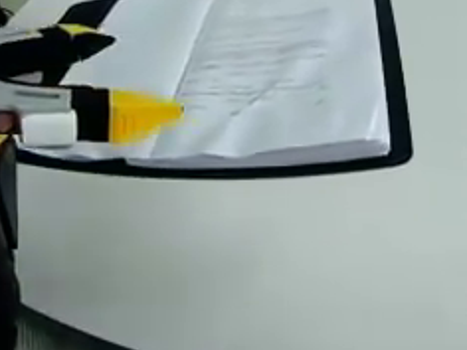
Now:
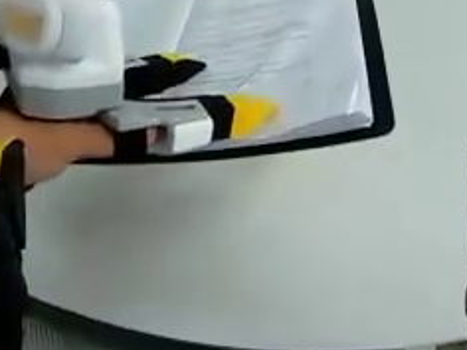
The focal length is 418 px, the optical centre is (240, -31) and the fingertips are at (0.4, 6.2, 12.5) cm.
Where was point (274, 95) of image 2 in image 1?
[287, 114]
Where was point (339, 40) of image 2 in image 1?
[357, 61]
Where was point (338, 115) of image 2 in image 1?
[354, 140]
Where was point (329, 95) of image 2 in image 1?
[345, 118]
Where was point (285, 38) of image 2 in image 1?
[302, 55]
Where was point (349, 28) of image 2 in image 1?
[368, 49]
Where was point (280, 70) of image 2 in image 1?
[294, 87]
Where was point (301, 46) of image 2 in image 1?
[318, 65]
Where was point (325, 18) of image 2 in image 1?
[343, 37]
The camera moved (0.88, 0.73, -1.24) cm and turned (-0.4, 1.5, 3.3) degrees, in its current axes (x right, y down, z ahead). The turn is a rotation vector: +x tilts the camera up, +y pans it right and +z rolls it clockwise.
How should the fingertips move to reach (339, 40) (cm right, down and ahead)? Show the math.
In image 1: (357, 61)
Lens distortion: too large to triangulate
Depth ≈ 34.2 cm
Right of the camera ≈ 8.3 cm
Down from the camera ≈ 6.0 cm
From the fingertips = (right, down, depth) − fingertips = (8.3, 6.0, 34.2) − (0.4, 6.2, 12.5) = (7.9, -0.2, 21.7) cm
Would the fingertips close on that exact spot? no
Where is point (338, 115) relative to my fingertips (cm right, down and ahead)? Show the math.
In image 1: (354, 140)
Lens distortion: too large to triangulate
Depth ≈ 27.2 cm
Right of the camera ≈ 6.8 cm
Down from the camera ≈ 10.2 cm
From the fingertips = (right, down, depth) − fingertips = (6.8, 10.2, 27.2) − (0.4, 6.2, 12.5) = (6.4, 4.0, 14.7) cm
Would the fingertips close on that exact spot? no
